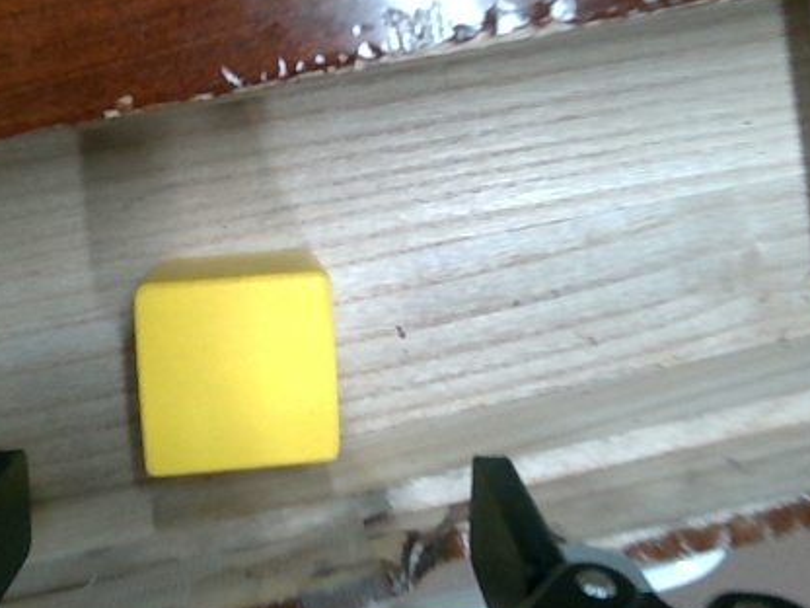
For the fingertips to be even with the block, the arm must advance 2.9 centimetres.
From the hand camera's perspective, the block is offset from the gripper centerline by 1.4 centimetres up.
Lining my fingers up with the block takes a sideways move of 0.7 centimetres to the left.
